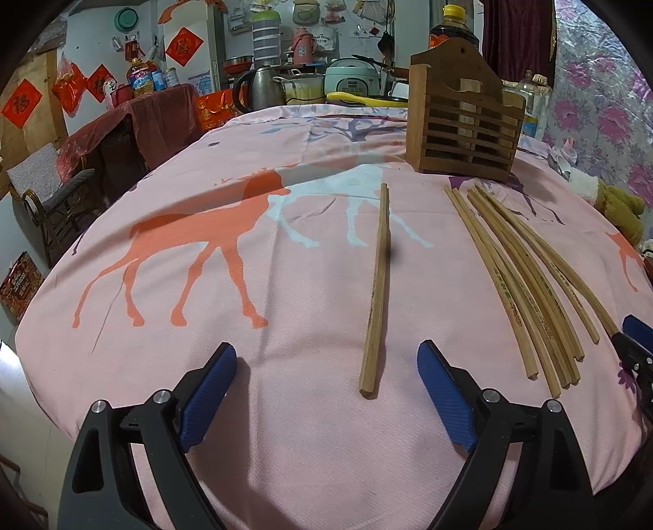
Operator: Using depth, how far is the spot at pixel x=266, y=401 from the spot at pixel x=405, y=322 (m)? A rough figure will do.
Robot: ~0.08 m
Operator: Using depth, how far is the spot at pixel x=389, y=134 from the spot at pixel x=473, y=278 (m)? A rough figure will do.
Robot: ~0.34 m
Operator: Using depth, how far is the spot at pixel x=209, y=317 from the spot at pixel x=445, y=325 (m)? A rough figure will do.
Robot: ~0.13 m
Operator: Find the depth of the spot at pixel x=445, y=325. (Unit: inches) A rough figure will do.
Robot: It's 5 in away.
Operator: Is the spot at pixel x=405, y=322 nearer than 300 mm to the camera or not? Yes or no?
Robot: Yes
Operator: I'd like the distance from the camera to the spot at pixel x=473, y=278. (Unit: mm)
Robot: 151 mm from the camera.
